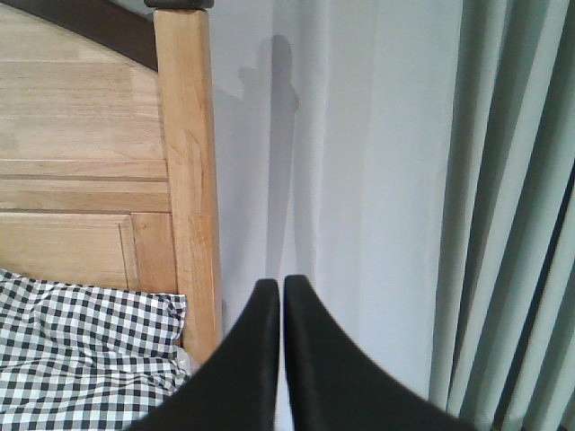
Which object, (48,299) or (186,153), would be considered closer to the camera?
(186,153)

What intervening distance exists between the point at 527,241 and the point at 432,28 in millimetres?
485

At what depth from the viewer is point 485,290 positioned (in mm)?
932

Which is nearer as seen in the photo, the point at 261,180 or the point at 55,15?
the point at 55,15

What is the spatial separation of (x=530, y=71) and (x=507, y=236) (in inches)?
12.57

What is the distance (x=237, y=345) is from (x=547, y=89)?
2.878 feet

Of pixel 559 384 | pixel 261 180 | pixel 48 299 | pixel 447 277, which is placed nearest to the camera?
pixel 48 299

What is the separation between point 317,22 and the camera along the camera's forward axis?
67.9 cm

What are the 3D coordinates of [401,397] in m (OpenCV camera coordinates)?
(0.018, 0.030, 0.066)

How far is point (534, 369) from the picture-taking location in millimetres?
992

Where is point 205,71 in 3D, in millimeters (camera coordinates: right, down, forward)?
(-100, -173, 615)

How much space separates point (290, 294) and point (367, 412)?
4.6 centimetres

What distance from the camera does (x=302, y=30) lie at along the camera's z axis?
69.4 cm

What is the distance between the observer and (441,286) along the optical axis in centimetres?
92.8

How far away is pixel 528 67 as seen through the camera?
0.771m

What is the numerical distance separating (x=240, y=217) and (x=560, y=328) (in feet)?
2.515

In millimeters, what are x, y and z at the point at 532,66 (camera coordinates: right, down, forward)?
(434, -221, 765)

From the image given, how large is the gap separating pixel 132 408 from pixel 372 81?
0.593m

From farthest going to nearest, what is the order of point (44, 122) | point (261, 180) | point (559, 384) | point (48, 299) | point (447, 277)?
point (559, 384)
point (447, 277)
point (261, 180)
point (48, 299)
point (44, 122)

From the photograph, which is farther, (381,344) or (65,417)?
(381,344)

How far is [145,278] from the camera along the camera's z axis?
73.3cm

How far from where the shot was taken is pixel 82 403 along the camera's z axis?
1.852 feet

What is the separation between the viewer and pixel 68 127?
0.648m
